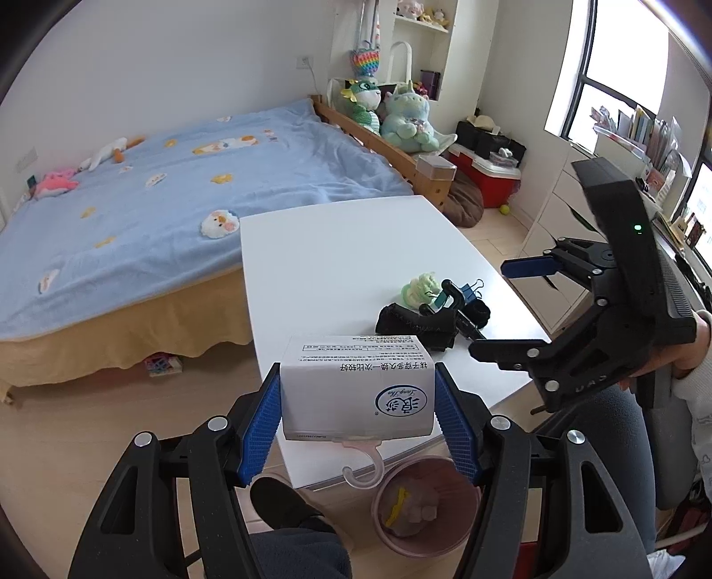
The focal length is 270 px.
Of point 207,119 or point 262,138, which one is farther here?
point 207,119

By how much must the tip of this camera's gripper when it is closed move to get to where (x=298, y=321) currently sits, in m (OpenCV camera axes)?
(-0.064, -0.015, 0.156)

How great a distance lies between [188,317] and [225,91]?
1.24m

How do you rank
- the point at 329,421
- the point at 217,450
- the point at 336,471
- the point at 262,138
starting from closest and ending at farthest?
the point at 217,450
the point at 329,421
the point at 336,471
the point at 262,138

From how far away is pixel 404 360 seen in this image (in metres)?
0.11

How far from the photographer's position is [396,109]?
42.34 inches

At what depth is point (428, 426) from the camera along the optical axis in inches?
4.25

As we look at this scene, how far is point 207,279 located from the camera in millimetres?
461

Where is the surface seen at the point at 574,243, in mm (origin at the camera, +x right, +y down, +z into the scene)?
(194, -53, 187)

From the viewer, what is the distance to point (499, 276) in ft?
1.22

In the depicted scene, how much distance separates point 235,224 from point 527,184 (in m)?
1.69

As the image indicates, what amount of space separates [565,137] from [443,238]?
166.8 centimetres

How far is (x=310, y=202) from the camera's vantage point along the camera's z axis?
511 mm

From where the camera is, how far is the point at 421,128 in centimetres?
102.4

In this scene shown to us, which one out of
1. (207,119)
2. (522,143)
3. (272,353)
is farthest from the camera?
(522,143)

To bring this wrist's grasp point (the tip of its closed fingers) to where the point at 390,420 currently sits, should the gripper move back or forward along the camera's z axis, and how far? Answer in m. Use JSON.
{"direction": "back", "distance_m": 0.024}

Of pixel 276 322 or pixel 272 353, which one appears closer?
pixel 272 353

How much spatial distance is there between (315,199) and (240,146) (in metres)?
0.65

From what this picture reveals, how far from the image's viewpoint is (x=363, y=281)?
13.14 inches

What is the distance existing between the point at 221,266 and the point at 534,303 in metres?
1.15

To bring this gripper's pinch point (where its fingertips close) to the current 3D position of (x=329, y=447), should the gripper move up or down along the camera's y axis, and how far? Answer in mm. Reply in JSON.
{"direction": "down", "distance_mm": 87}

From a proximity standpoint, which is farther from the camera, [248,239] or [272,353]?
[248,239]

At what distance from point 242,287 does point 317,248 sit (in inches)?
9.13

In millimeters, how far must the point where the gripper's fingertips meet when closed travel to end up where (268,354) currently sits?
155

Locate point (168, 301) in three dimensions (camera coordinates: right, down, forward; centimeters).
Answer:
(-38.3, -0.1, 45.4)

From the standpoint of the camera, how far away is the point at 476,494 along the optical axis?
0.39 m

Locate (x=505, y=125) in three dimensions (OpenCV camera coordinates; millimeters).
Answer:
(962, -1163, 1340)
